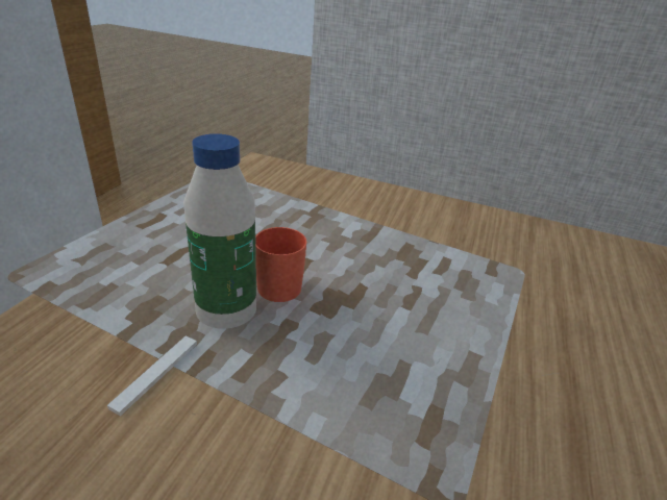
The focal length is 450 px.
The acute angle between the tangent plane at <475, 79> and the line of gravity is 0 degrees.
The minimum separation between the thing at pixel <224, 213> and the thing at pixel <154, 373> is 20 millimeters.
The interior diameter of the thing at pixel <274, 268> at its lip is 41 millimeters.
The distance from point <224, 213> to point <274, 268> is 78 millimeters.
